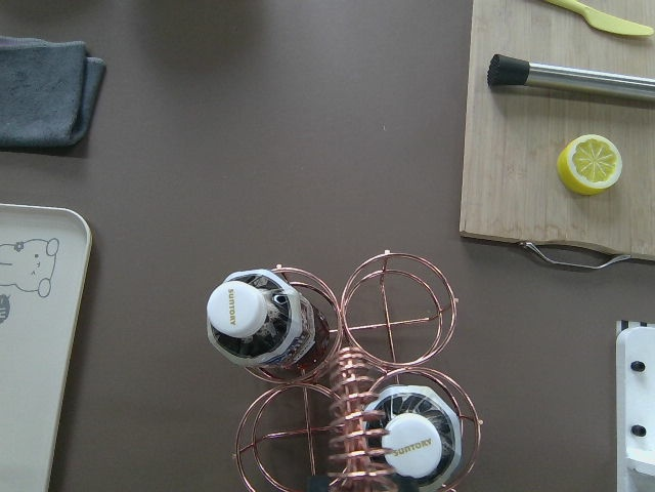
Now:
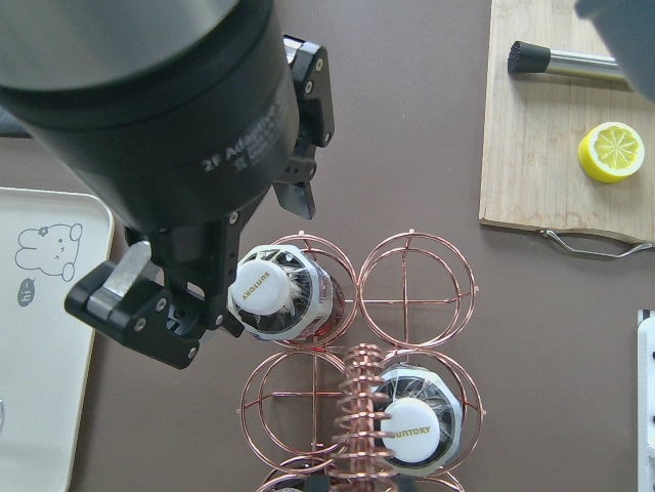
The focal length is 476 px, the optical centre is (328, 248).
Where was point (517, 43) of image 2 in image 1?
[496, 56]
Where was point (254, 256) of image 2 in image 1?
[230, 280]
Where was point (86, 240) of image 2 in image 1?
[63, 255]
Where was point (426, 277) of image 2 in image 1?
[407, 290]
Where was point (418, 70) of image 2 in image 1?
[398, 82]
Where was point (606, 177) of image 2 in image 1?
[584, 190]
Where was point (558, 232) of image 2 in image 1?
[537, 244]
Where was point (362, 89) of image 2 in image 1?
[343, 101]
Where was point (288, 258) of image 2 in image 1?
[264, 281]
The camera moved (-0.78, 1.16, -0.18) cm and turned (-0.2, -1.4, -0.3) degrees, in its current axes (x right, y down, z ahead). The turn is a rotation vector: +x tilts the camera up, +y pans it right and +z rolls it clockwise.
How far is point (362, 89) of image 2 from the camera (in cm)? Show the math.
Match in image 1: (343, 101)
Lens distortion: small
Without the rotation = (343, 101) rotated by (0.2, 1.4, 0.3) degrees = (355, 99)
Disparity in y = 99 − 89 = 10 px
Pixels from centre = 99 − 248 = -149 px
Depth = (focal length × move down − pixels from centre × move ahead) ÷ disparity = (476 × 1.16 − (-149) × (-0.18)) ÷ 10 = (552.16 − 26.82) ÷ 10 = 525.34 ÷ 10 = 52.5 cm
